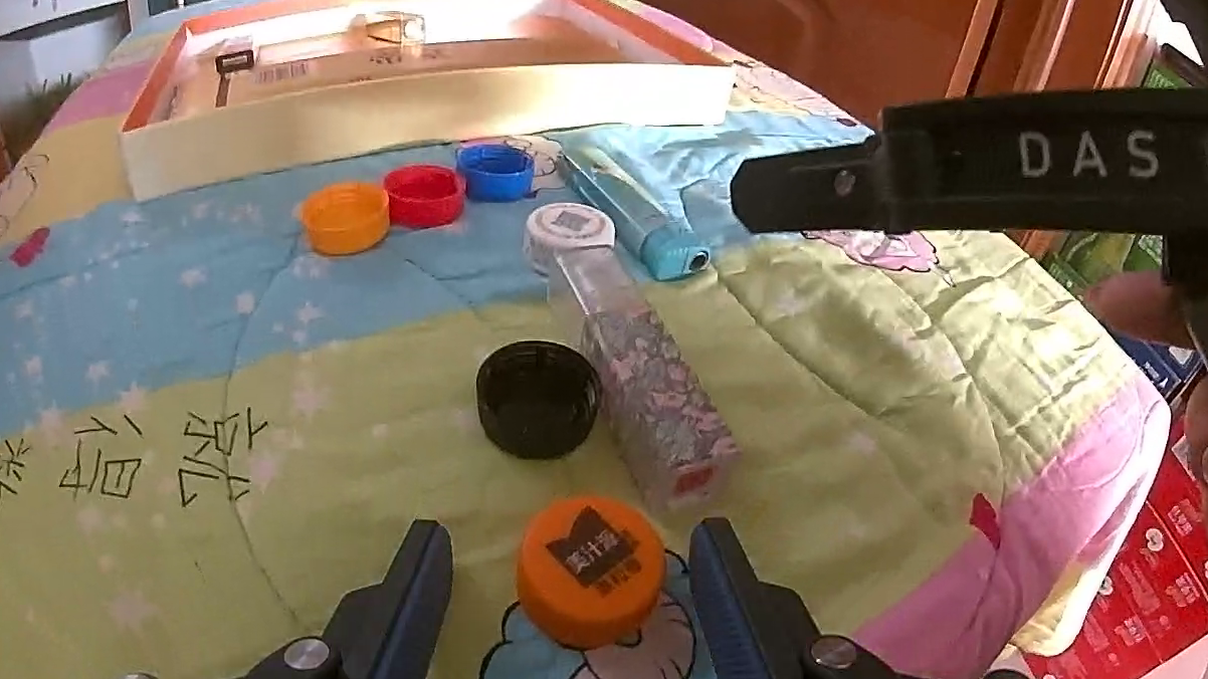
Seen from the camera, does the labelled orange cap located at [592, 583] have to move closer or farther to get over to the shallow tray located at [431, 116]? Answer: Farther
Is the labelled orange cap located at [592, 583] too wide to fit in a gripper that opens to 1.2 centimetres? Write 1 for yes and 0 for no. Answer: 1
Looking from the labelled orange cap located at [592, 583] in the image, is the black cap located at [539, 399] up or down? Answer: Up
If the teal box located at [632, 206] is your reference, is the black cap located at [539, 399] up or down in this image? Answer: Down
